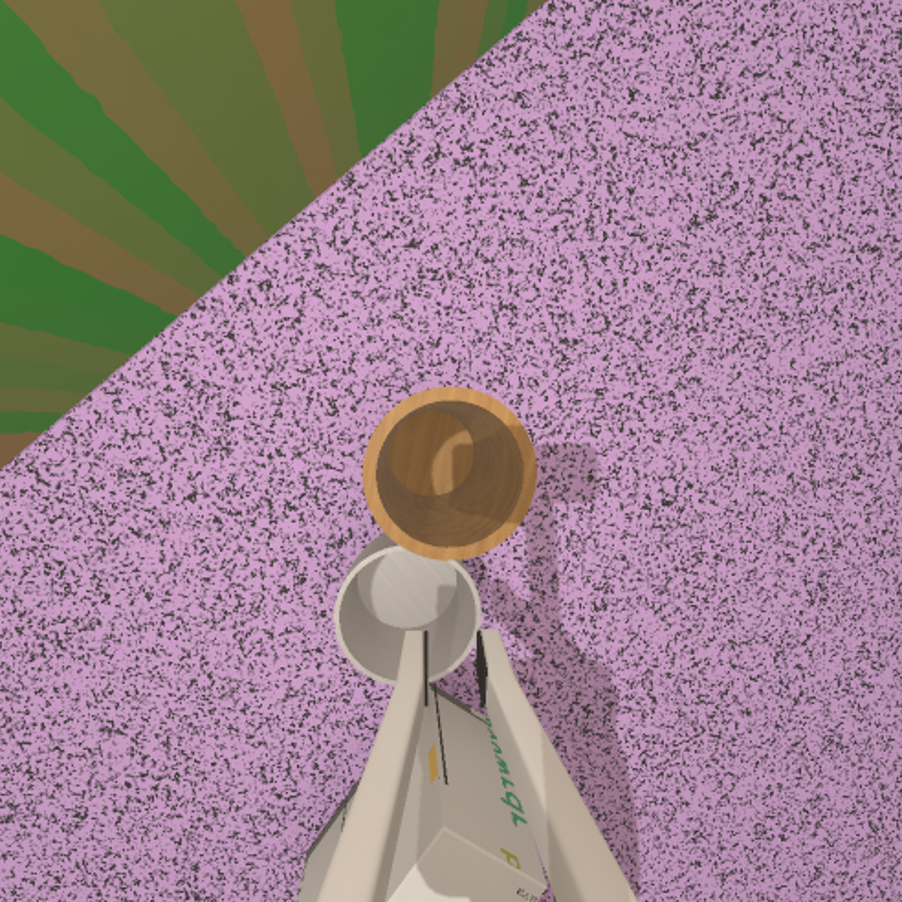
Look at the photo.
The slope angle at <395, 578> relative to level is 0 degrees.
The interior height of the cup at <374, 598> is 40 mm.
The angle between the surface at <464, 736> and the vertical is 0 degrees.
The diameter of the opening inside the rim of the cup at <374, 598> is 57 mm.
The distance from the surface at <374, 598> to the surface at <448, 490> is 67 mm.
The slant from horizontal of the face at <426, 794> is 90 degrees.
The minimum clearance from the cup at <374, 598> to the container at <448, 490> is 9 mm.
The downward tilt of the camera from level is 82 degrees.
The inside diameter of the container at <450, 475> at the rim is 44 mm.
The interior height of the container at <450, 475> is 84 mm.
